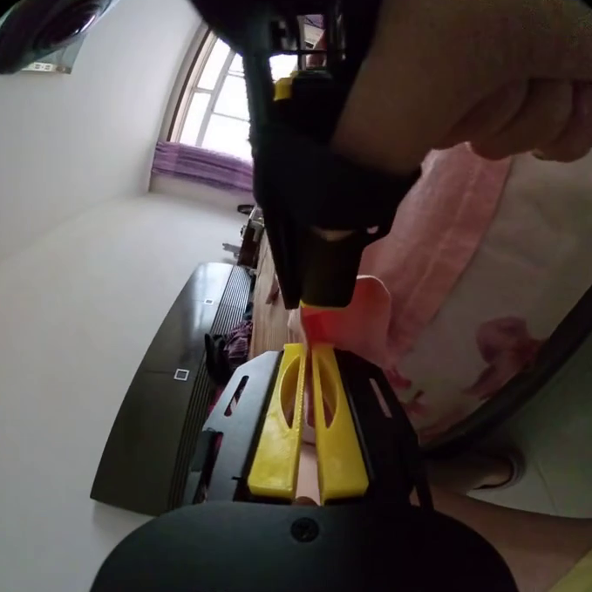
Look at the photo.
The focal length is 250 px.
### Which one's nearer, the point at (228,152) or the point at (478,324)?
The point at (478,324)

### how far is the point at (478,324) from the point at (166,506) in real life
5.1 ft

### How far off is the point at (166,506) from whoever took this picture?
2.9 ft

